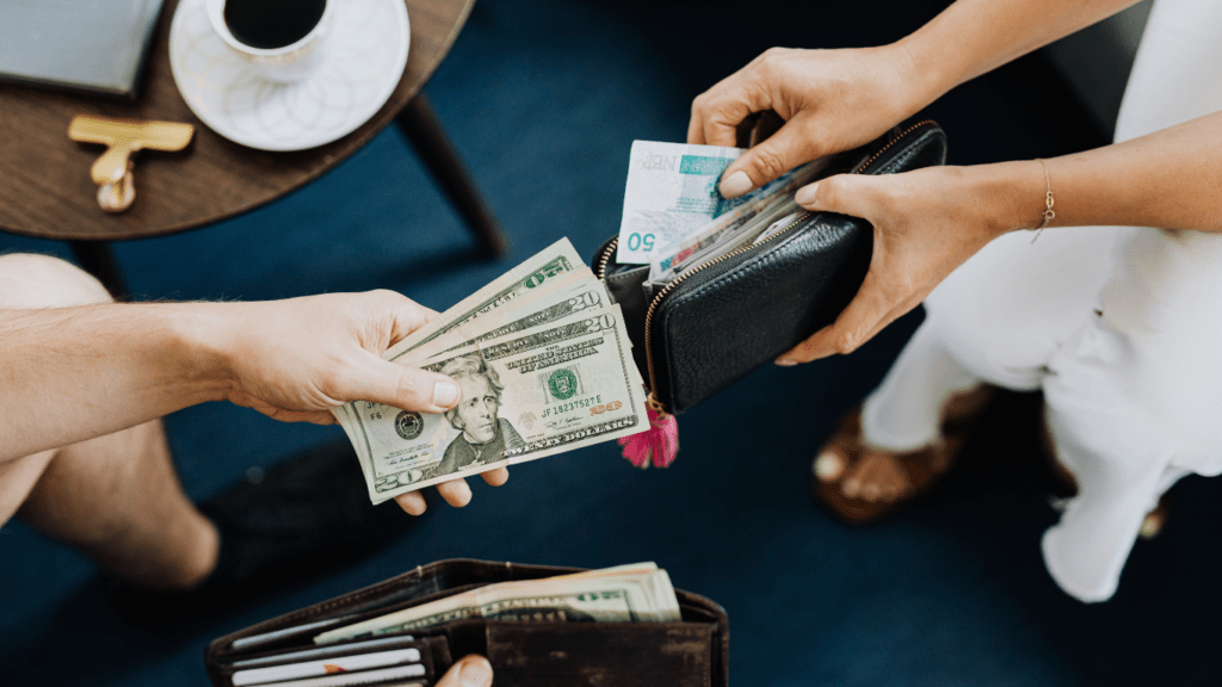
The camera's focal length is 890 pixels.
> Which is the more distant of the gold decorative object on table at <123, 150> and the credit card at <332, 668>?
The gold decorative object on table
> Please determine how far apart the black leather wallet at <757, 286> and the credit card at <332, 668> are.
27.0 cm
> How much extra distance from the camera does the surface at <998, 501> have compared with the black leather wallet at <757, 286>?
28.4 cm
> Say the depth of the surface at <332, 146>.
51.2 cm
> What's the 3D distance the gold decorative object on table at <123, 150> to the us banknote at <538, 602>?
34.8 cm
